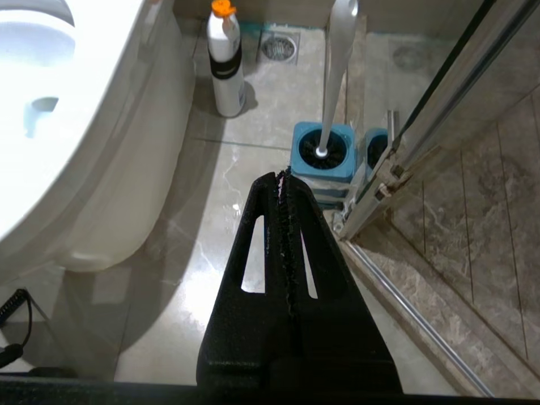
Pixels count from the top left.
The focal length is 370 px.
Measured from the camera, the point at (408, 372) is 64 centimeters away.
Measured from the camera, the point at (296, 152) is 60 centimeters away.
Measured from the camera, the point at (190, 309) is 68 centimeters away.
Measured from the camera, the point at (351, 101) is 79 centimeters away.
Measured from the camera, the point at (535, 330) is 66 centimeters away.
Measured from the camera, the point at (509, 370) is 62 centimeters away.
